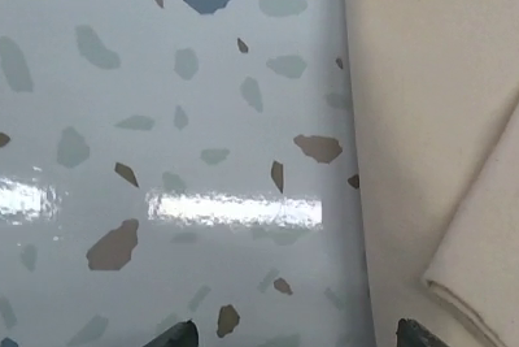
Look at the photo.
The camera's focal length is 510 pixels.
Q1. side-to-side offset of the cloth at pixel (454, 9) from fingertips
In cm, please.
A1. right: 7.1cm

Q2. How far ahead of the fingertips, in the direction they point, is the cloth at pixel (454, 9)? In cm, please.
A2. about 16.3cm

